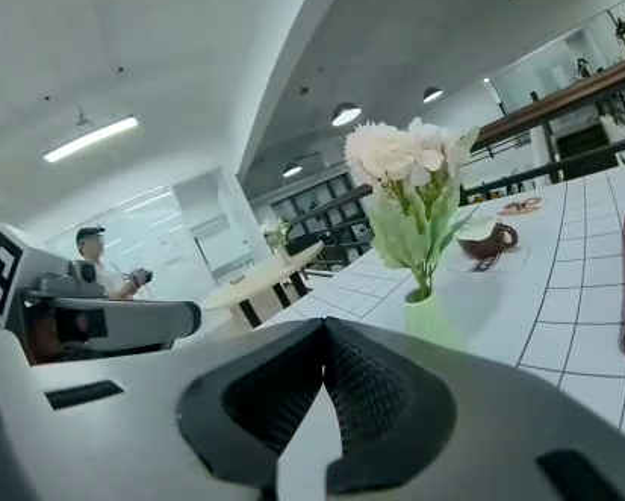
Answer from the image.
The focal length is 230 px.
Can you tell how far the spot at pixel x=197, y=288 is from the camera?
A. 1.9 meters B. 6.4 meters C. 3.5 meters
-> C
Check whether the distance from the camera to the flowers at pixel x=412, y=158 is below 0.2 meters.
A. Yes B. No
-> A
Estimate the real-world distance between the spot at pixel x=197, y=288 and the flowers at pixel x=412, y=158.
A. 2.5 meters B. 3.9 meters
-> B
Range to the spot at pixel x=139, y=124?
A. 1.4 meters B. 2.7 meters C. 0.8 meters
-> B
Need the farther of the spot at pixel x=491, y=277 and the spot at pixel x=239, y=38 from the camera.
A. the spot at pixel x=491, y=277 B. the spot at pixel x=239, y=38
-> B
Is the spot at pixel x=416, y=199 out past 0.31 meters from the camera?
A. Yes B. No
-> B
